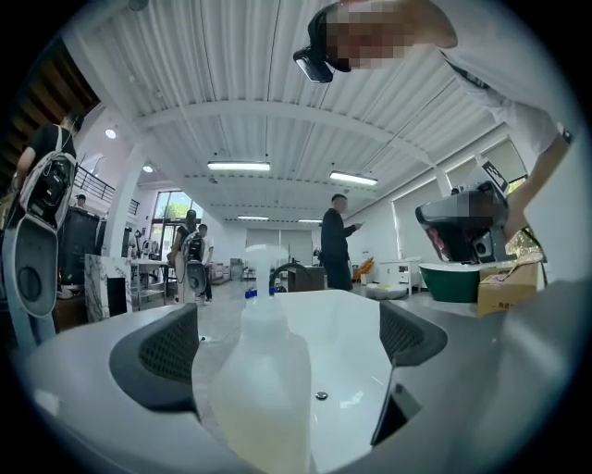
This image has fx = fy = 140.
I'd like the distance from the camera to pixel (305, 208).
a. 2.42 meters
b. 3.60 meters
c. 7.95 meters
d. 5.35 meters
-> d. 5.35 meters
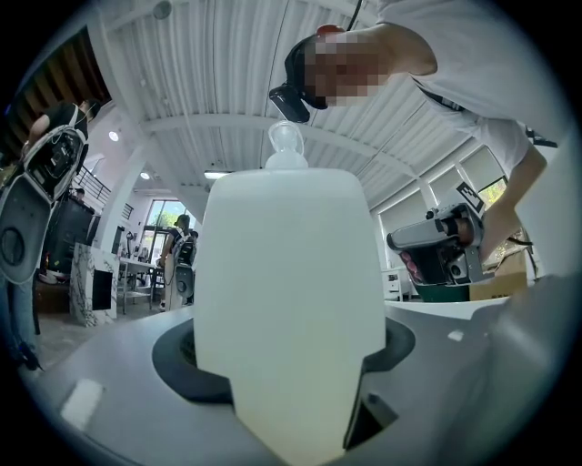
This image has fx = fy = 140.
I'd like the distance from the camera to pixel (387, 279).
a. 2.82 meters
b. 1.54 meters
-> a. 2.82 meters
